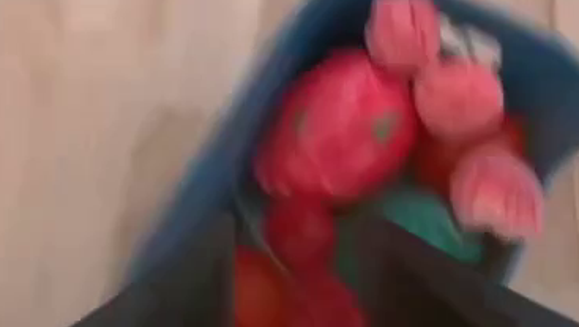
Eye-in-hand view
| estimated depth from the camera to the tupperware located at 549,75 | 18 cm. |
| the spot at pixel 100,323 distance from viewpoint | 6 cm. |
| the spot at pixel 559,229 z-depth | 21 cm. |
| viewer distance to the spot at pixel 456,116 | 17 cm. |
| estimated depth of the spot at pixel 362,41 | 20 cm. |
